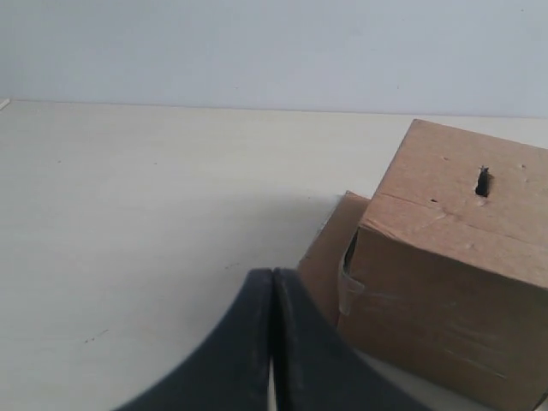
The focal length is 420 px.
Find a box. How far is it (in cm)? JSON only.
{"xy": [443, 282], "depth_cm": 25.3}
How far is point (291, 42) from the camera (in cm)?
62.2
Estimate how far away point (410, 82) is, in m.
0.663
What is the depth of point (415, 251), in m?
0.251
